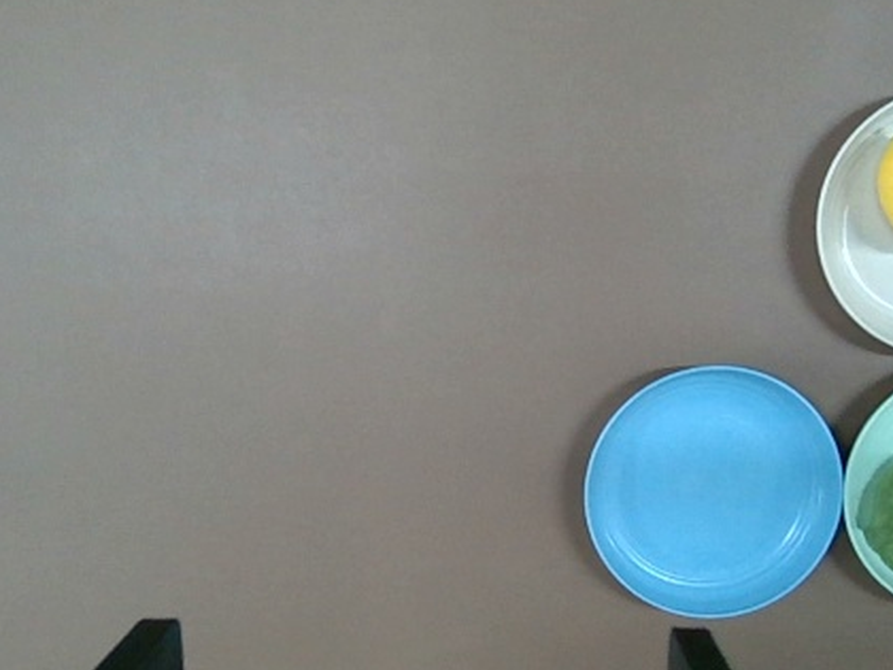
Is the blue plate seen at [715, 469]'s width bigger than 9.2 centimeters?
Yes.
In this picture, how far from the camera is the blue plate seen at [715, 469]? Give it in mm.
Around 646 millimeters.
